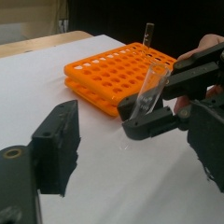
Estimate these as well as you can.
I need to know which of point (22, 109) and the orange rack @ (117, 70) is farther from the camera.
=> The orange rack @ (117, 70)
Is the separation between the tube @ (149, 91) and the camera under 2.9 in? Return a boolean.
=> False
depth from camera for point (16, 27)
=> 2224 mm
